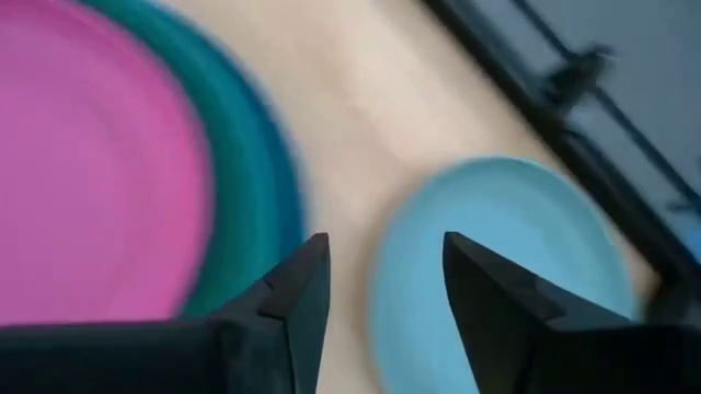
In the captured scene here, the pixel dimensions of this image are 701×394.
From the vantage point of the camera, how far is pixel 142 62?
184 millimetres

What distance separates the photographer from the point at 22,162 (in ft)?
0.546

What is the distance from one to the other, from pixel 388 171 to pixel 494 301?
15.7 cm

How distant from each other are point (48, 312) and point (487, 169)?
0.256m

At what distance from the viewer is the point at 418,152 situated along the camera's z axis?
23.5 centimetres

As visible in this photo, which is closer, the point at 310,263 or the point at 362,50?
the point at 310,263

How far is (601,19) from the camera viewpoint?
0.311 meters

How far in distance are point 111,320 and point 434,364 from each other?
174 millimetres

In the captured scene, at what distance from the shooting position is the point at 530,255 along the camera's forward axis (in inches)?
9.62

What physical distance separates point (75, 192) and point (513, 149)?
0.269 metres

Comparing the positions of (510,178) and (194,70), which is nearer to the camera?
(194,70)

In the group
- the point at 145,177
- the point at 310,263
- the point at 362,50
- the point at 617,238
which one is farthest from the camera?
the point at 617,238

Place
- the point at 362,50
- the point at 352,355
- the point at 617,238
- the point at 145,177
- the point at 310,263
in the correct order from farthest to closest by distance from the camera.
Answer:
1. the point at 617,238
2. the point at 362,50
3. the point at 352,355
4. the point at 145,177
5. the point at 310,263

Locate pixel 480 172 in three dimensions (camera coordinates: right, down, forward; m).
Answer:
(0.089, -0.017, 0.242)

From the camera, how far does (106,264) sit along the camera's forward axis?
0.168 metres

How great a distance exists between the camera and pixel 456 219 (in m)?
0.233

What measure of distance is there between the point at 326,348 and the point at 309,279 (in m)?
0.138

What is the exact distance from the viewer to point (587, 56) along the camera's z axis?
0.259 m

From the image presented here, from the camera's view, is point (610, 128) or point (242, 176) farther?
point (610, 128)

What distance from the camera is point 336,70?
22.8 centimetres

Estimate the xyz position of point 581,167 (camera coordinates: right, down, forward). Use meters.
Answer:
(0.173, -0.021, 0.263)

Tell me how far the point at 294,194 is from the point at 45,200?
0.383 ft

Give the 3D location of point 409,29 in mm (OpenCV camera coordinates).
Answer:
(42, -119, 251)
